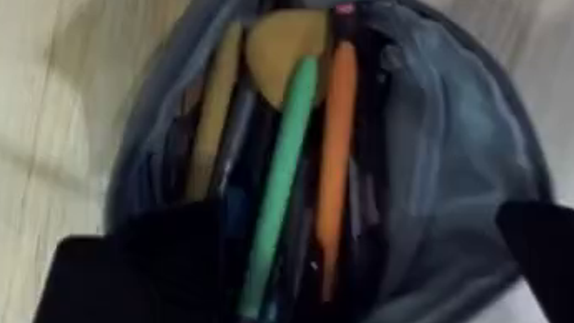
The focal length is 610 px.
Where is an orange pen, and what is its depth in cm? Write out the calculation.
Location: (338, 162)
Edge pixels: (325, 300), (344, 40)
Size in the image = sqrt((344 - 325)**2 + (300 - 40)**2) = 261 px
Real size ~ 10.7 cm
Distance from the camera = focal length * real size / size in the image = 610 * 10.7 / 261 = 25.0 cm
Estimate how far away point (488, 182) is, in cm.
21.2
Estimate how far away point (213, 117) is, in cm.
24.1
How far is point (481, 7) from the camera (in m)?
0.259
